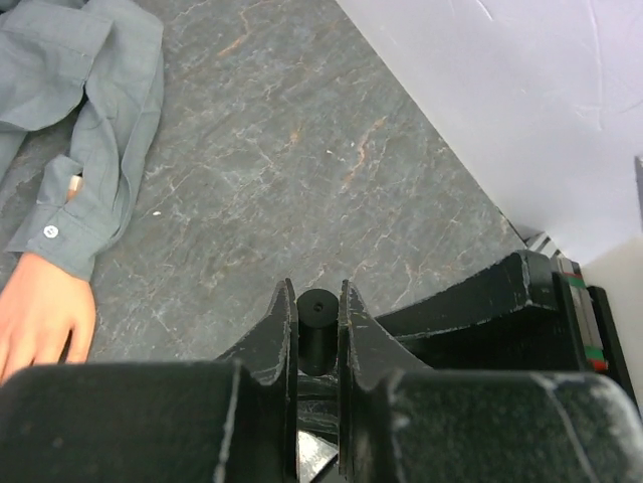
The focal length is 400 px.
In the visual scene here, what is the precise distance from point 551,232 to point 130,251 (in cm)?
69.3

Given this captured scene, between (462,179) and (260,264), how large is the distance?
405mm

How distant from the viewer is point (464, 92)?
0.687 m

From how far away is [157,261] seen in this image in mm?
449

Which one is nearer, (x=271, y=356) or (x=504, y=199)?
(x=271, y=356)

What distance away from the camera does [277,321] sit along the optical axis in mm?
106

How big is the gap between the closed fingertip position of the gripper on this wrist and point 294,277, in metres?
0.361

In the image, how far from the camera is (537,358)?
120 mm

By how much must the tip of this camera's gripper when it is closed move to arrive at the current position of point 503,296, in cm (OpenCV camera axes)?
(5.7, -0.2, -2.6)

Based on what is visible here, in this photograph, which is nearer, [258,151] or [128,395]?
[128,395]

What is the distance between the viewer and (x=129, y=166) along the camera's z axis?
0.443 m

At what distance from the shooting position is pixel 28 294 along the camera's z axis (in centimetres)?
36.1

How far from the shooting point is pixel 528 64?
600mm

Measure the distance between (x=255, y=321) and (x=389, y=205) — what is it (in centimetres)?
27.5

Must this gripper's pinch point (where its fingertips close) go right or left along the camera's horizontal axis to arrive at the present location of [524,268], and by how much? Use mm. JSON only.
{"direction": "right", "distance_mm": 63}

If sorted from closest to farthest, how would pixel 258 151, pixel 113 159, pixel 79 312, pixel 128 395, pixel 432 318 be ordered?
1. pixel 128 395
2. pixel 432 318
3. pixel 79 312
4. pixel 113 159
5. pixel 258 151

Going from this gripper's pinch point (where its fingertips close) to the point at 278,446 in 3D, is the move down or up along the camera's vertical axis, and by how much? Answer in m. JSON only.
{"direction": "down", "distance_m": 0.018}

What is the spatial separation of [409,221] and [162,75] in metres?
0.401

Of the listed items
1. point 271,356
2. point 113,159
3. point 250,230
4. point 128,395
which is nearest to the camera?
point 128,395

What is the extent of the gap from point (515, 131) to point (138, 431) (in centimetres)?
74.3

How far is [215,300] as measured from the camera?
1.505 feet

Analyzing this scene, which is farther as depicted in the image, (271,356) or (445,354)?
(445,354)

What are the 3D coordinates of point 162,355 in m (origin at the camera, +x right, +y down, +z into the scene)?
(-0.176, 0.120, 0.417)

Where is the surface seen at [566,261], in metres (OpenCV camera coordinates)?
(0.079, 0.006, 0.129)

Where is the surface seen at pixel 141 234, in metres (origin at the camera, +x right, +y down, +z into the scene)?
(-0.215, -0.009, 0.452)

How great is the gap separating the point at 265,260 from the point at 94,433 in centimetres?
47.3

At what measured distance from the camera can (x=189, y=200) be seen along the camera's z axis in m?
0.488
